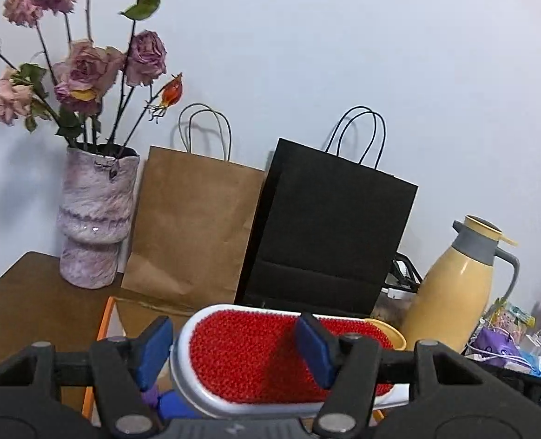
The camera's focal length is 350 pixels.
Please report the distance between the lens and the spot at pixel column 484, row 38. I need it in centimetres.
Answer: 62.6 cm
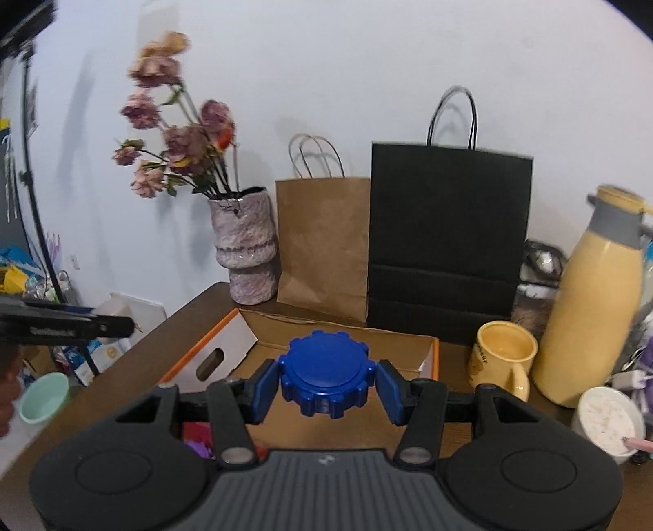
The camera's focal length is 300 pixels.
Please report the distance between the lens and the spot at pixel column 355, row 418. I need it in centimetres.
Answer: 37.4 cm
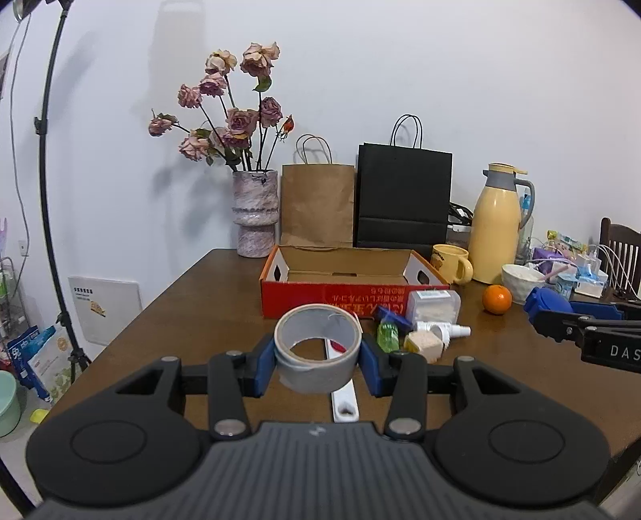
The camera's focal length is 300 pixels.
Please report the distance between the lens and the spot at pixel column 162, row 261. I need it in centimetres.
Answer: 94.9 cm
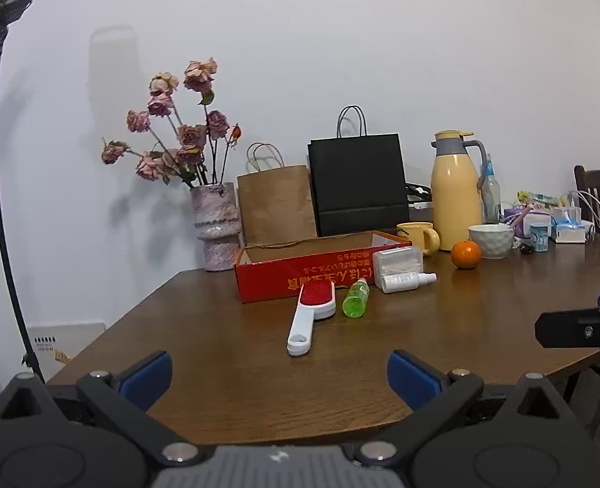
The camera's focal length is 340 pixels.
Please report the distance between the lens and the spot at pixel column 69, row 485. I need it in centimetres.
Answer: 3.7 cm
